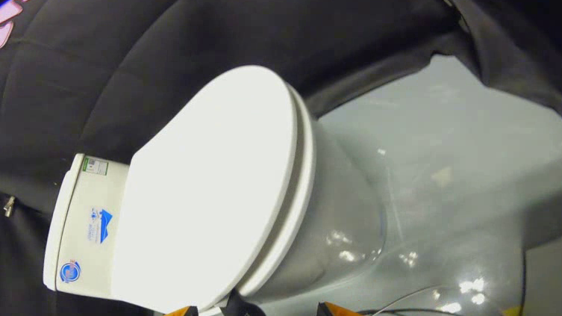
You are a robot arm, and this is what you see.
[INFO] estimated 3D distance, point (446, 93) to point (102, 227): 0.85 m
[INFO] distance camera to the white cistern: 0.39 m
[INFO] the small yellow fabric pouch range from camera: not in the image
